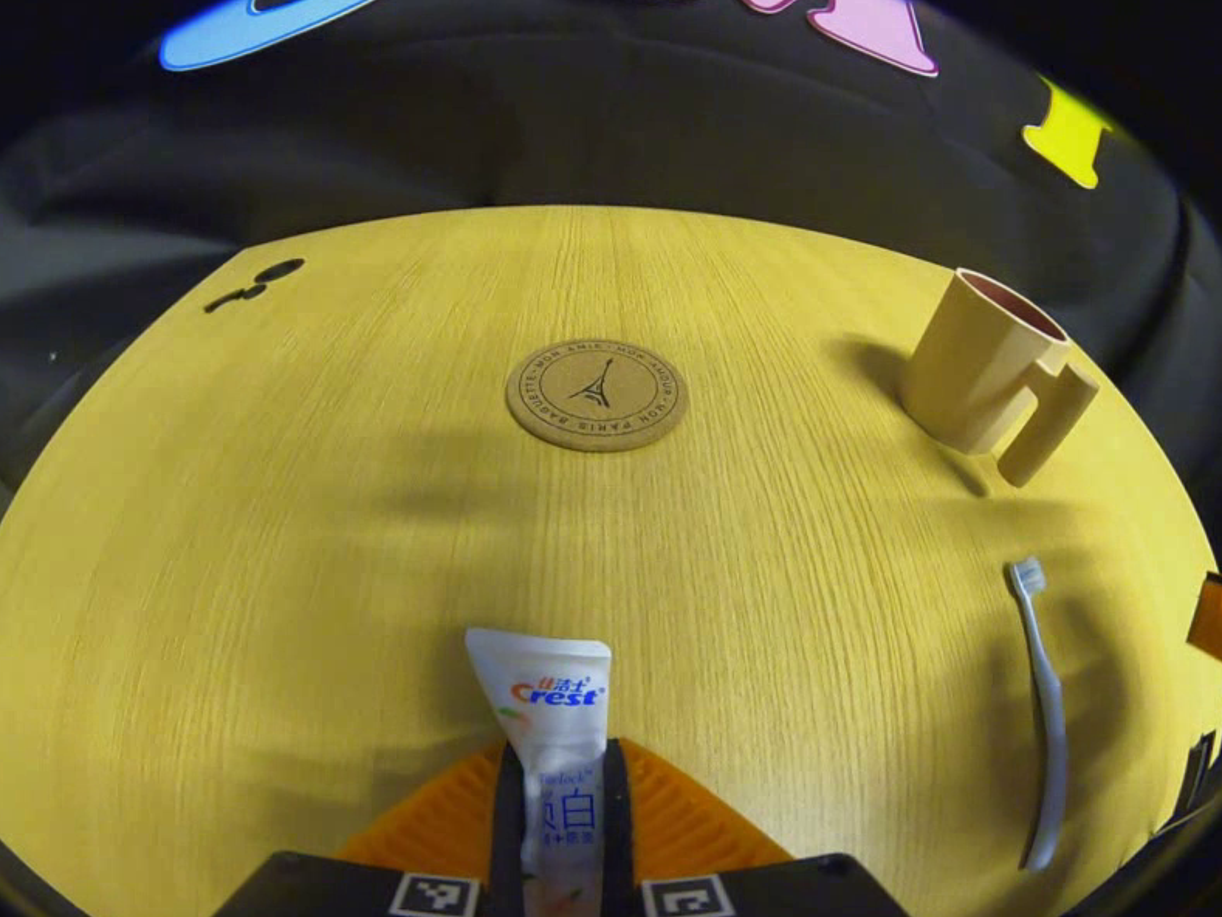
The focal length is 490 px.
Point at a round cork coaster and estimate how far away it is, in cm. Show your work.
Location: (593, 389)
Endpoints: (507, 395), (686, 395)
Span in the image = 686 - 507 = 179 px
Real span: about 9.3 cm
Depth = focal length * real span / span in the image = 490 * 9.3 / 179 = 25.5 cm
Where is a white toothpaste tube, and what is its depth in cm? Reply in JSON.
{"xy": [545, 676], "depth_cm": 12.3}
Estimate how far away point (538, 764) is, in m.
0.12
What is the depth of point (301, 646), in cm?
16.6
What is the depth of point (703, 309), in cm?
30.2
